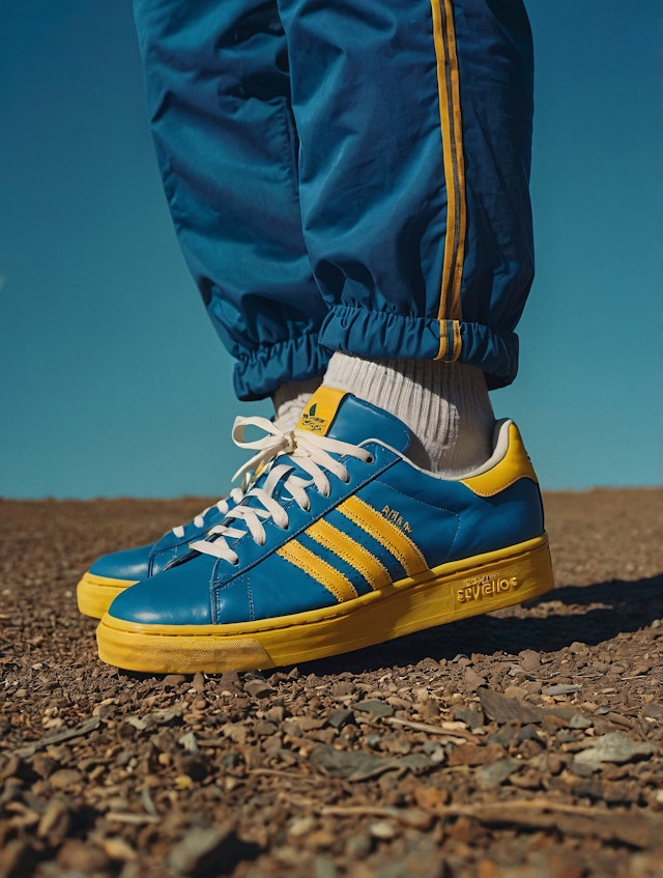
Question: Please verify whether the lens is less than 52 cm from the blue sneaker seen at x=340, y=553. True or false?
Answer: false

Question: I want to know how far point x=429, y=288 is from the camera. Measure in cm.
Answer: I'd say 75.2 cm.

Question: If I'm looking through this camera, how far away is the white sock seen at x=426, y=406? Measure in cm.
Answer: Estimated at 79.4 cm.

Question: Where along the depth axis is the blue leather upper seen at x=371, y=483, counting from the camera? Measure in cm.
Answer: I'd say 77.2 cm.

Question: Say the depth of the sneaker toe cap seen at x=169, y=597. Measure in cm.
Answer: I'd say 74.0 cm.

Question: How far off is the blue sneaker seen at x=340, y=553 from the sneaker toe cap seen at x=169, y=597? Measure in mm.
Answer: Straight line: 108 mm.

